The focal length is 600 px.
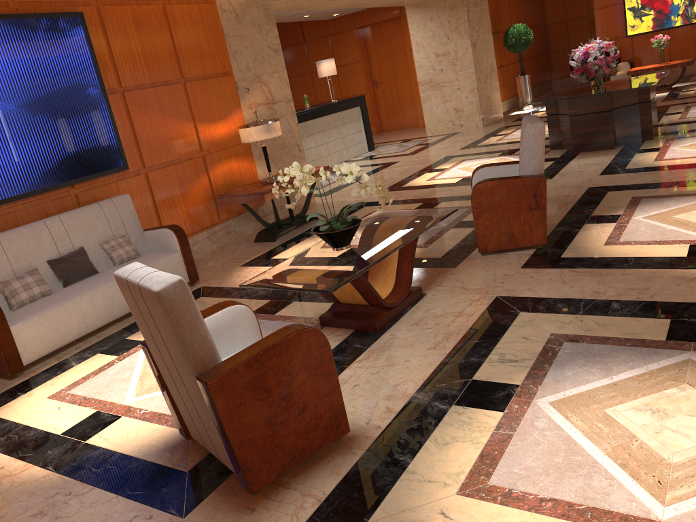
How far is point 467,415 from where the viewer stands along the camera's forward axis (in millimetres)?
2700

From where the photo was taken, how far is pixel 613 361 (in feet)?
9.48

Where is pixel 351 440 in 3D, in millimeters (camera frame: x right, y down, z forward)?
(14, 912, 2696)

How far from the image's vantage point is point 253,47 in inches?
292

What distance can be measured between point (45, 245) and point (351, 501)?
12.0 ft

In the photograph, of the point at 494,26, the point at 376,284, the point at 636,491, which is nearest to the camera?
the point at 636,491

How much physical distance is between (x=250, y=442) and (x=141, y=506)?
616 mm

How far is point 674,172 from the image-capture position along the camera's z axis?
6024 mm

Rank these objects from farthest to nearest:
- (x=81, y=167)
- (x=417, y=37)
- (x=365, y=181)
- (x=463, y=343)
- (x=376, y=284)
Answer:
(x=417, y=37) > (x=81, y=167) > (x=376, y=284) > (x=365, y=181) > (x=463, y=343)

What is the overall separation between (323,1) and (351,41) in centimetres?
601

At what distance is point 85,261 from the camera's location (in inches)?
196

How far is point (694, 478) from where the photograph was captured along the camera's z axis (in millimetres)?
2072

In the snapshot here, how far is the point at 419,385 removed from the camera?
304 cm

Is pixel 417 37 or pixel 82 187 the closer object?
pixel 82 187

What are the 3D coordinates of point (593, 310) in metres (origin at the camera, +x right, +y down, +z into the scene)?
(1.40, 0.42, 3.45)

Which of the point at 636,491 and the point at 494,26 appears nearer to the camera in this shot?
the point at 636,491

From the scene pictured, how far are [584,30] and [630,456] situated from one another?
686 inches

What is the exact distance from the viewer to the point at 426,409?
2.81 meters

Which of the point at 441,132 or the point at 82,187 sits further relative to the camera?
the point at 441,132

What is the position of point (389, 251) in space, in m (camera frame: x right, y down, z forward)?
(0.25, 0.09, 3.66)

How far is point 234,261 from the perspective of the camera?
613 centimetres

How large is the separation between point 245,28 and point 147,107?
6.32 ft

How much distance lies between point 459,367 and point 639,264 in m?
1.65
